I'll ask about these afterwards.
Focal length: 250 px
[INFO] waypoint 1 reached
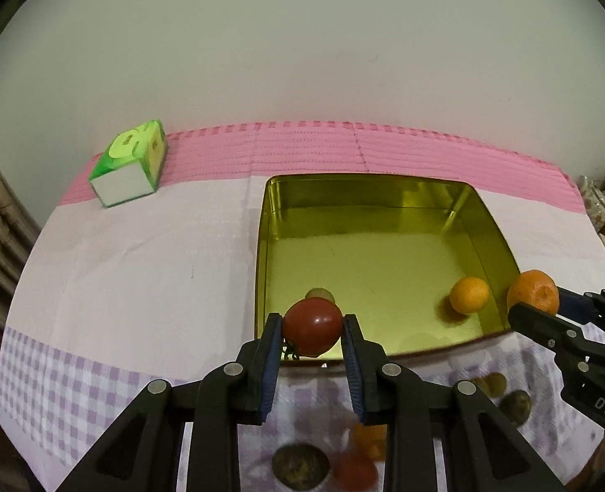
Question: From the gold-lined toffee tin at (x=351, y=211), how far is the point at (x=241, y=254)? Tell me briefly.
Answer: About 5.1 in, straight-line.

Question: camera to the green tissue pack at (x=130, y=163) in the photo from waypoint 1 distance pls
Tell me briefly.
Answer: Depth: 10.3 in.

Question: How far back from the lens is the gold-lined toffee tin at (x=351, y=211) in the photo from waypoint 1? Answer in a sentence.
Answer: Its depth is about 11.0 in.

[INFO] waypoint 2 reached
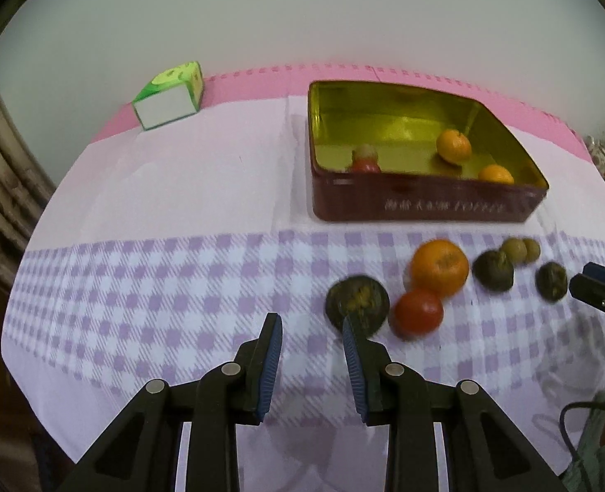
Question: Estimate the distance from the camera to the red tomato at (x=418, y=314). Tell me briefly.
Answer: 5.1 in.

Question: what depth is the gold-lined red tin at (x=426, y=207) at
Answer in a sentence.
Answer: Its depth is about 7.0 in.

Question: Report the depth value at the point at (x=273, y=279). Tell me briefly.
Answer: Approximately 6.8 in.

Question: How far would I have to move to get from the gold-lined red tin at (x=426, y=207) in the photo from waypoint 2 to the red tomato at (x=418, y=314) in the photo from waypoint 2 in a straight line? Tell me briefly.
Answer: Looks like 3.6 in.

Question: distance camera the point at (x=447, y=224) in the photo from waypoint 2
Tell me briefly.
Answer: Somewhere near 7.6 in.

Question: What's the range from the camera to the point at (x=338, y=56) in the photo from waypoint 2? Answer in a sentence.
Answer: It's about 15.3 in away.

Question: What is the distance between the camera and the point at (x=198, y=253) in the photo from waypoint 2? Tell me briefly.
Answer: 7.5 in.

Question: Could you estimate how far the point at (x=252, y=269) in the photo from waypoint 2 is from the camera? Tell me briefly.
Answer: Somewhere near 7.0 in.

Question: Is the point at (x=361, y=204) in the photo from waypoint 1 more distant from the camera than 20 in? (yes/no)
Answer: No

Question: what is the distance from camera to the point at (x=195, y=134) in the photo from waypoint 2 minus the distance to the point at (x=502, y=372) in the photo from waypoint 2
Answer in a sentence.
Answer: The point at (x=195, y=134) in the photo from waypoint 2 sits 6.7 in further back.

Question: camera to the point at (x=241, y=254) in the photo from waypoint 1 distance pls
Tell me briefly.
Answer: 9.7 in or so.

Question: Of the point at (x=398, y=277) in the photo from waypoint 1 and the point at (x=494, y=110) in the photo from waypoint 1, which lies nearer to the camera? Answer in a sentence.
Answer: The point at (x=398, y=277) in the photo from waypoint 1 is the nearer one.

